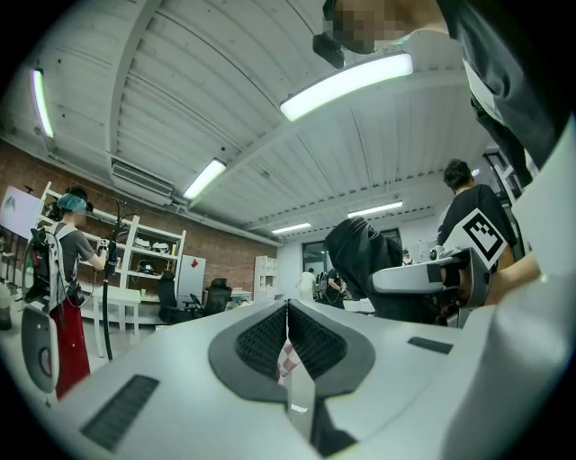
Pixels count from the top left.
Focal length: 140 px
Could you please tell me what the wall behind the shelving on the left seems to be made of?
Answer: It seems to be made of brick.
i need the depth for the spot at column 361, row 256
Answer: I'd say 0.15 m.
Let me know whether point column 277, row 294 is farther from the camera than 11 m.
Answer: no
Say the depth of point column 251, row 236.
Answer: Roughly 4.62 m.
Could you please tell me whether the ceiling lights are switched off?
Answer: No, the ceiling lights are glowing.
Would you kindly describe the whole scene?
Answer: This is a wide, fisheye view of an indoor workspace, with a pale gripper with dark jaws in the foreground. Several people are around the room, including one on the left wearing a backpack-like rig and others on the right. Shelves and office chairs stand further back, beneath a white ceiling with long lights.
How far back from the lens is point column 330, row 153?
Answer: About 1.87 m.
